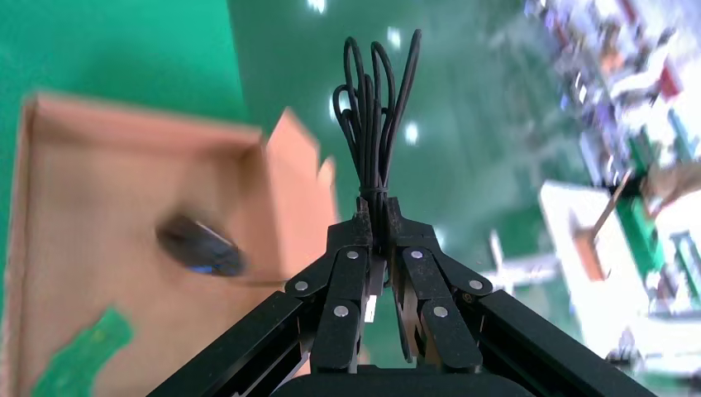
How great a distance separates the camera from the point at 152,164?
29.6 centimetres

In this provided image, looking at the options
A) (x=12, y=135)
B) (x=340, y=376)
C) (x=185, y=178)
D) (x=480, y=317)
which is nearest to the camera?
(x=340, y=376)

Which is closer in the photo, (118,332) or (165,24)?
(118,332)

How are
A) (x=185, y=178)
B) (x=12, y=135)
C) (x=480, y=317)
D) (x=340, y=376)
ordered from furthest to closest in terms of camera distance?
1. (x=185, y=178)
2. (x=12, y=135)
3. (x=480, y=317)
4. (x=340, y=376)

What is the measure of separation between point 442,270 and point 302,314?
1.68 inches

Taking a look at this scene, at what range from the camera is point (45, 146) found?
25.0 centimetres

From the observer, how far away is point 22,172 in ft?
0.77

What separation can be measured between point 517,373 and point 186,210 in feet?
0.93

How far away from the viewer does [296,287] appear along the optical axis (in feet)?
0.33

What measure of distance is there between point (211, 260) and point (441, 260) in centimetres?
24.3

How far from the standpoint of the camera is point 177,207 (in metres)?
0.30

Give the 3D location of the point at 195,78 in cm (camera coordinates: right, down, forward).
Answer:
(-15.2, -11.9, 34.6)

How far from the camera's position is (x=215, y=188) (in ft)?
1.07

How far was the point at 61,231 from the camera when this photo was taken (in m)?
0.24

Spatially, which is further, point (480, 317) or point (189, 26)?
point (189, 26)

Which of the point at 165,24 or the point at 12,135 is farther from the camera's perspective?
the point at 165,24

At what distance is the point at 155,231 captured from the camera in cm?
28.2

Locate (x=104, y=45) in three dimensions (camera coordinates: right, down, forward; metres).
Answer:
(-0.207, -0.131, 0.298)

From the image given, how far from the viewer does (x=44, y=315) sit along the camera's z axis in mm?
225

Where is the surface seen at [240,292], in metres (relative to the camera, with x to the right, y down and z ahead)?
(-0.098, 0.078, 0.314)

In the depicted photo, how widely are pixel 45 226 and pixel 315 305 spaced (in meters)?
0.24

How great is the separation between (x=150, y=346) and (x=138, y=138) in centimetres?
15.9

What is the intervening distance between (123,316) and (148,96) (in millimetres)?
182
